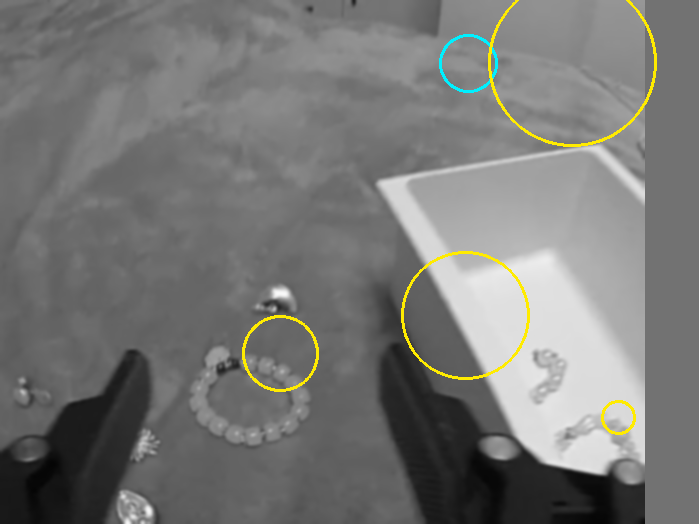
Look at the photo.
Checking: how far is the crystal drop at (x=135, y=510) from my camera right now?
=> It's 20.6cm away.
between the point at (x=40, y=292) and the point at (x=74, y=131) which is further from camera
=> Probably the point at (x=74, y=131).
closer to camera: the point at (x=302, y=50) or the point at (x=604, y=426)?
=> The point at (x=604, y=426) is nearer.
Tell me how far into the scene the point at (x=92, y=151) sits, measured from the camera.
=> It's about 38.2cm away.
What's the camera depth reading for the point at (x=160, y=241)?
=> The camera is 32.4cm from the point at (x=160, y=241).
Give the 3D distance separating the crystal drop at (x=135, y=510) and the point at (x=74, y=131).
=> Straight line: 33.1cm.
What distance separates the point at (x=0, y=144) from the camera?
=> Estimated at 34.9cm.
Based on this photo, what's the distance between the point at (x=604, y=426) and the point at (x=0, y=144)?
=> approx 53.3cm
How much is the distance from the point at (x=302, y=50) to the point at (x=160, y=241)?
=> ~37.7cm
